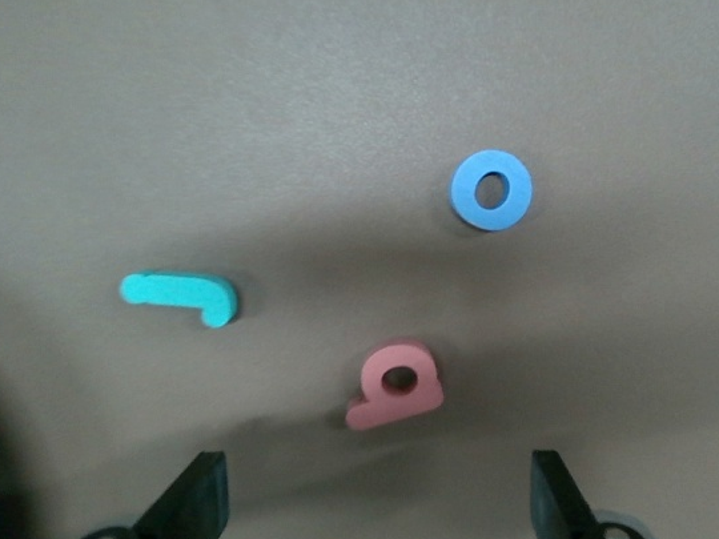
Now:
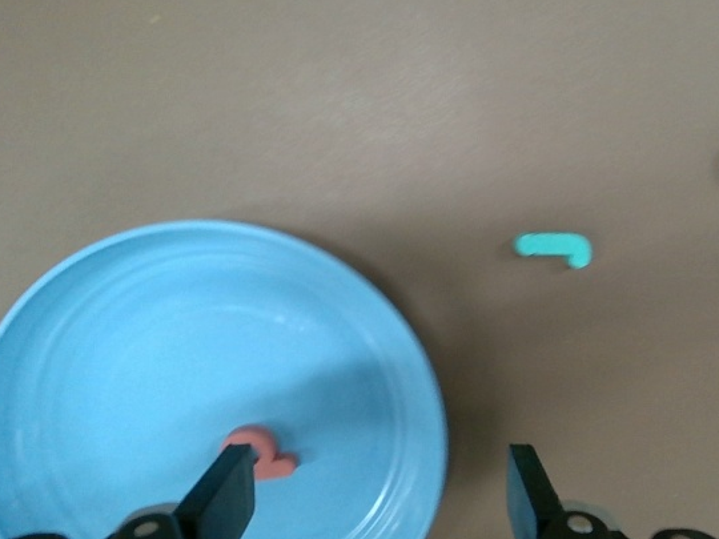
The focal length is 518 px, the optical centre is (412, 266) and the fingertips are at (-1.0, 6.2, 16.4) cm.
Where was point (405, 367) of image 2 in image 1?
out of view
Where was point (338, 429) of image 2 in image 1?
out of view
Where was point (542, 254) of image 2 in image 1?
[158, 303]
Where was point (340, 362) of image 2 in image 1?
out of view
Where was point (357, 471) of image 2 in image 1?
out of view
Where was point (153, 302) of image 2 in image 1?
out of view
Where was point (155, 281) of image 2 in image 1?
out of view
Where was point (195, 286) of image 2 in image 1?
out of view
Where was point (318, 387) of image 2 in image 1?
out of view
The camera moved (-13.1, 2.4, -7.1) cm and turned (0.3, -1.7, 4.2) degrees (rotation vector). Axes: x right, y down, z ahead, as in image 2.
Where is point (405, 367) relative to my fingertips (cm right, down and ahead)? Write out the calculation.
Same point in image 1: out of view, so can't triangulate
Depth ≈ 22.3 cm
Right of the camera = (x - centre x) · depth / focal length = (405 - 412) · 22.3 / 518 = -0.3 cm
Down from the camera = (y - centre y) · depth / focal length = (367 - 266) · 22.3 / 518 = 4.3 cm
From the fingertips = (right, down, depth) - fingertips = (-0.3, 4.3, 22.3) - (-1.0, 6.2, 16.4) = (0.7, -1.9, 5.9) cm
Would closing now pinch that exact spot? no
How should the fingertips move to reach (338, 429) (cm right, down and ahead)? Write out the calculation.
Same point in image 1: out of view, so can't triangulate
Depth ≈ 23.6 cm
Right of the camera = (x - centre x) · depth / focal length = (338 - 412) · 23.6 / 518 = -3.4 cm
Down from the camera = (y - centre y) · depth / focal length = (429 - 266) · 23.6 / 518 = 7.4 cm
From the fingertips = (right, down, depth) - fingertips = (-3.4, 7.4, 23.6) - (-1.0, 6.2, 16.4) = (-2.4, 1.2, 7.2) cm
Would closing now pinch that exact spot? no
